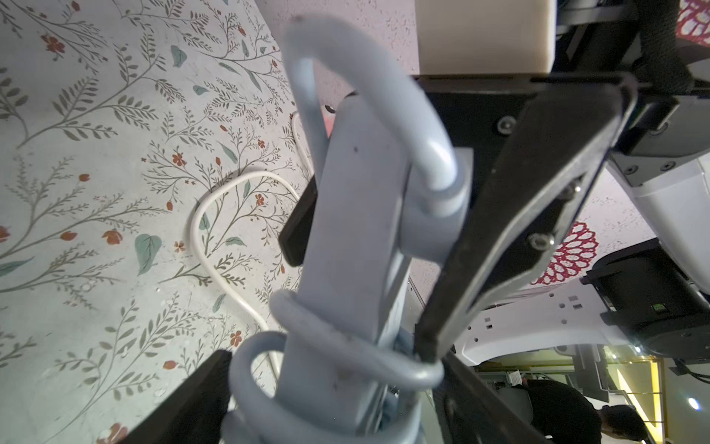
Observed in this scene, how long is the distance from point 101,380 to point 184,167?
17.6cm

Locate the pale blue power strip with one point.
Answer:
(353,215)

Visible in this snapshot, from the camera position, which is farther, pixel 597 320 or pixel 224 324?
pixel 597 320

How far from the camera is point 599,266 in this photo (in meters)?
0.314

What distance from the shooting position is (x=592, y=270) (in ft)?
1.020

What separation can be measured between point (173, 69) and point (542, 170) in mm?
351

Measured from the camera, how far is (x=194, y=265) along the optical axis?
0.236 meters

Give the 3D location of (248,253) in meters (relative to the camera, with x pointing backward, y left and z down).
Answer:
(-0.289, 0.103, 0.036)

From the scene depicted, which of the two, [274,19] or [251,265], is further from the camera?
[274,19]

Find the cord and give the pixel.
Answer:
(419, 122)

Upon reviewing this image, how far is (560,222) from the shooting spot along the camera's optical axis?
0.073m

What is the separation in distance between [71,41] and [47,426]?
26.6 centimetres

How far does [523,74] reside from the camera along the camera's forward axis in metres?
0.095

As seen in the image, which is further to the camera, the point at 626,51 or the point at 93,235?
the point at 93,235

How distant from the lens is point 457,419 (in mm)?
76

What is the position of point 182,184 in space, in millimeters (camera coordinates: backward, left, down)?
(-248, 155, -33)

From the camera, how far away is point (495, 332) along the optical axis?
37.1 centimetres

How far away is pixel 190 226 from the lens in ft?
0.797
